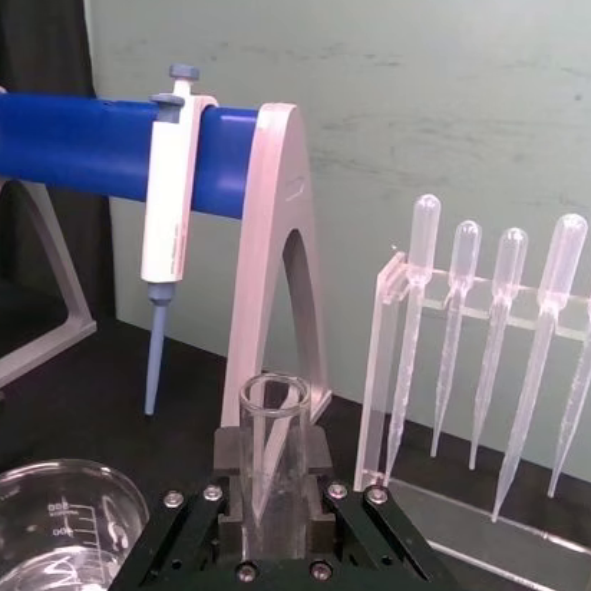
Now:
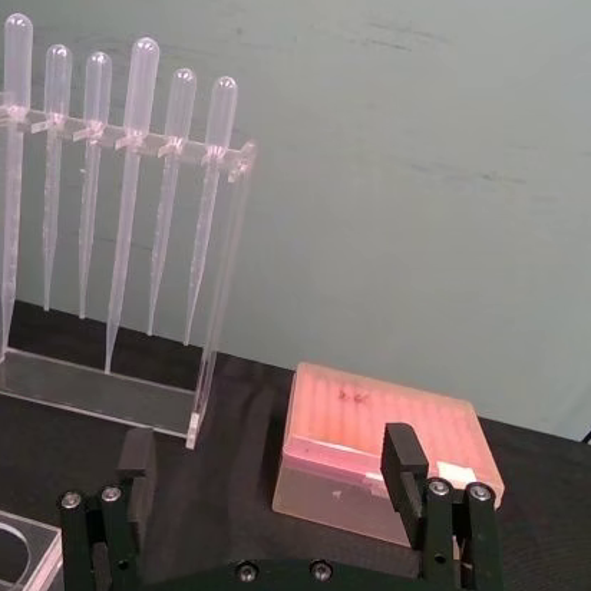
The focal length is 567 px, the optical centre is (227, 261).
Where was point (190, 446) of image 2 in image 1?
out of view
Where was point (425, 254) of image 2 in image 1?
out of view
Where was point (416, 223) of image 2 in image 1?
out of view
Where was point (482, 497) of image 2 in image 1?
on the gripper
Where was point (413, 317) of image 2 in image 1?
out of view
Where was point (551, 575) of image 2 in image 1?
out of view
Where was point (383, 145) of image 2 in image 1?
out of view
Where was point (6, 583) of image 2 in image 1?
out of view
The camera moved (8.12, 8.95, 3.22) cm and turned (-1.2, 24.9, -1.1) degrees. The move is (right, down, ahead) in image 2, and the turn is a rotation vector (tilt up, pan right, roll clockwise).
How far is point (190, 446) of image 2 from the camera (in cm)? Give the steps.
Match in image 1: out of view, so can't triangulate
Depth by eye ≈ 36.1 cm
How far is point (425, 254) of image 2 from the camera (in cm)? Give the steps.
Match in image 1: out of view, so can't triangulate
Depth by eye ≈ 72.9 cm
